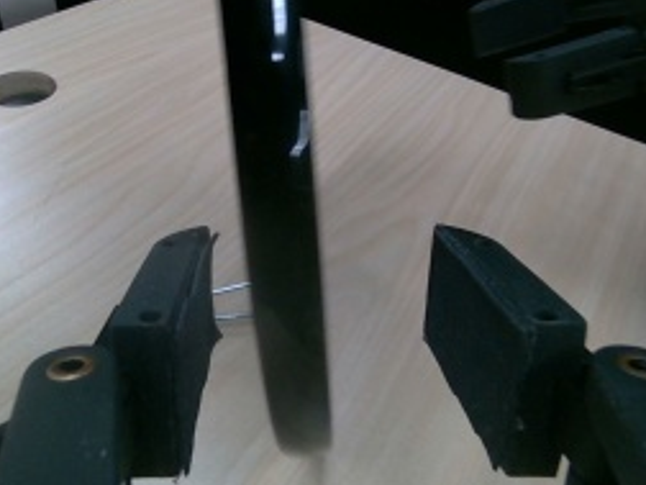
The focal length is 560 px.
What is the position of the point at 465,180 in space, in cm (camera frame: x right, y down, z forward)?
(8.9, -3.9, 36.3)

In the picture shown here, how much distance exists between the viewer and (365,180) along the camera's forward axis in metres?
0.349

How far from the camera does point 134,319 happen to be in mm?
69

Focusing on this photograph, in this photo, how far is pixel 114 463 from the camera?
5.1 cm

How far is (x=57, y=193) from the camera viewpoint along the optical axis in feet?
0.981

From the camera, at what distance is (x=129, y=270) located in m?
0.268

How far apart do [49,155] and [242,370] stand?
18.9cm

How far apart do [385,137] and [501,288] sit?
1.035ft

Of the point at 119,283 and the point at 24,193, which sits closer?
the point at 119,283

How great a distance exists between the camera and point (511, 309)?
0.254ft

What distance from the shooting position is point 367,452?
0.729 ft

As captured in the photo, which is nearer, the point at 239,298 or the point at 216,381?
the point at 216,381

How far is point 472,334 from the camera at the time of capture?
0.086m

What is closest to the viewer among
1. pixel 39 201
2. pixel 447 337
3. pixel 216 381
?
pixel 447 337

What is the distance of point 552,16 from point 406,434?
0.194 metres

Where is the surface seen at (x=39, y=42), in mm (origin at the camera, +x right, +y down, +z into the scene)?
(-225, -159, 418)

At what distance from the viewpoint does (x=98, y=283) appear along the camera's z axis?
259 millimetres

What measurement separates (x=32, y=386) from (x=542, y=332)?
6.1 centimetres

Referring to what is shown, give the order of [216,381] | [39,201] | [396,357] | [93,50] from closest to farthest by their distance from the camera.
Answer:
[216,381]
[396,357]
[39,201]
[93,50]

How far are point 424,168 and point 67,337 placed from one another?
237 millimetres

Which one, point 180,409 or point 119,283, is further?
point 119,283

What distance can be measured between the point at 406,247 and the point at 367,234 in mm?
22

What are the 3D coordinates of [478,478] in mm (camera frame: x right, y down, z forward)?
(59, 91, 223)
